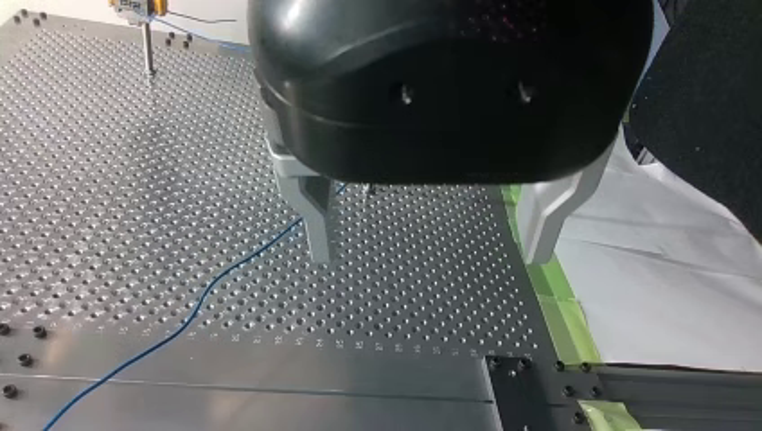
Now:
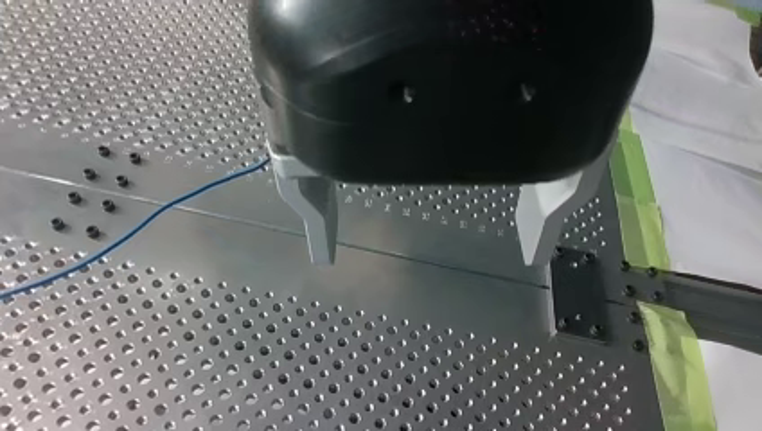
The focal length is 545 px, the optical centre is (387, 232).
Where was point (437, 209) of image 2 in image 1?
[371, 335]
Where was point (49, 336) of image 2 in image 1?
out of view
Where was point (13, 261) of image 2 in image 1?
out of view
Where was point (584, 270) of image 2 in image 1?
[523, 376]
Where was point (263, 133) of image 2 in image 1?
[183, 283]
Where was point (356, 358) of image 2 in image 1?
out of view
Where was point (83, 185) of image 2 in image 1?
out of view
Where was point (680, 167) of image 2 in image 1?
[589, 260]
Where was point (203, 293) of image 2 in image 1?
out of view
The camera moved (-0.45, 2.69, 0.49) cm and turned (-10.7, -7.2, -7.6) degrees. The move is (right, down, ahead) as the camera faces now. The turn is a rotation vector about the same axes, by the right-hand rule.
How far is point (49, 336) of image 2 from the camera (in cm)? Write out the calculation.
Same point in image 1: out of view, so can't triangulate
Estimated depth ~ 41.8 cm
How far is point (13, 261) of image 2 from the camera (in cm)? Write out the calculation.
Same point in image 1: out of view, so can't triangulate
Estimated depth ~ 44.2 cm
